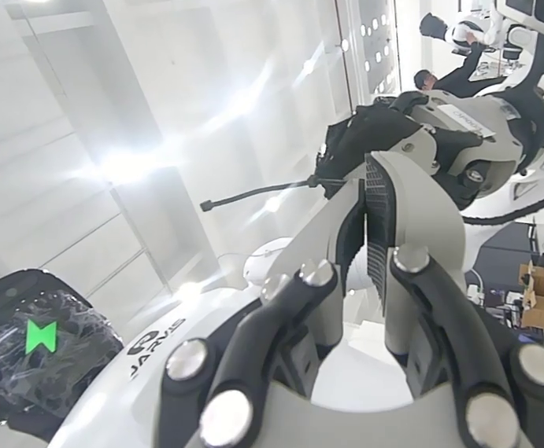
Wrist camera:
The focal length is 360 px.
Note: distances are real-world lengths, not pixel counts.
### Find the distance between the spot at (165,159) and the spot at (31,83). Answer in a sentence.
I'd say 1.48 meters.

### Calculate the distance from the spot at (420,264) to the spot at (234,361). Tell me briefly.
About 0.04 meters, straight-line.

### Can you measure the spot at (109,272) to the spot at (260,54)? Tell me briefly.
Looks like 3.73 meters.

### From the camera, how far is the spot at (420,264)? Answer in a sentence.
It's roughly 0.08 meters from the lens.

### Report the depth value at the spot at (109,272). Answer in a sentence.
The depth is 5.27 meters.

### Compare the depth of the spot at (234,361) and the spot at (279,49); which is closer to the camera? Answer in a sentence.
That's the spot at (234,361).

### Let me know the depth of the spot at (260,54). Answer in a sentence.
The spot at (260,54) sits about 5.55 meters away.

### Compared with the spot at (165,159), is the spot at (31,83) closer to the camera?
yes

